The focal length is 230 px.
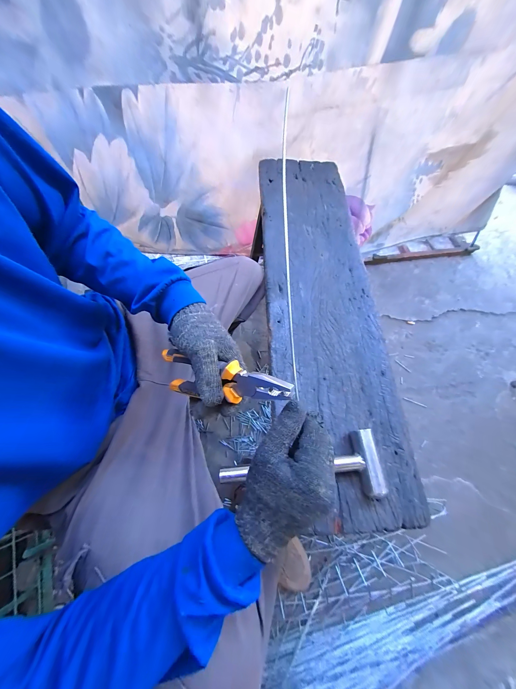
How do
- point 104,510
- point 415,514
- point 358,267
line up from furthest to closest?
point 358,267
point 415,514
point 104,510

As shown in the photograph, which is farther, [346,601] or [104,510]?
[346,601]

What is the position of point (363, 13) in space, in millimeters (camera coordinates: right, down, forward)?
(268, -843, 587)

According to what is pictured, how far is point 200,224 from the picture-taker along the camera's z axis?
0.822m

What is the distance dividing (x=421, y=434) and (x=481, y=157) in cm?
109.4

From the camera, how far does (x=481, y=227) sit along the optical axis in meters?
1.091

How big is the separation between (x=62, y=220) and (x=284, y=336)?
38.1cm

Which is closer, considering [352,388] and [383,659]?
[352,388]

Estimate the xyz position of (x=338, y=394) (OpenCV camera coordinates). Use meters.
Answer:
(0.156, 0.096, 0.444)

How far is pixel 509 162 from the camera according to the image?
906 mm

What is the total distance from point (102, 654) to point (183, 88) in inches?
38.94

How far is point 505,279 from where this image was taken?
3.573 ft

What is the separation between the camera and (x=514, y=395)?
0.863 m

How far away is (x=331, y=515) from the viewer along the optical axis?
0.369m

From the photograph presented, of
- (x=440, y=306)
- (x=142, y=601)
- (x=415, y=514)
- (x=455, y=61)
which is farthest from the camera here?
(x=440, y=306)

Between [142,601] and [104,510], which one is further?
[104,510]

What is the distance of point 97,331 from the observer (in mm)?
349

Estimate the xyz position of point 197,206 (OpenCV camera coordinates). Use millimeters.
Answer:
(-202, -463, 775)

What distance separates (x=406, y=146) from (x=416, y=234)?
0.419 metres

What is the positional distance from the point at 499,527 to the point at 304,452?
938 mm

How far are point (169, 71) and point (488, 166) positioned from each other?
1200 millimetres

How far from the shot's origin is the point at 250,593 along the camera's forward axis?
0.217 meters

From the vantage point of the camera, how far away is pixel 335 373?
46.0 cm
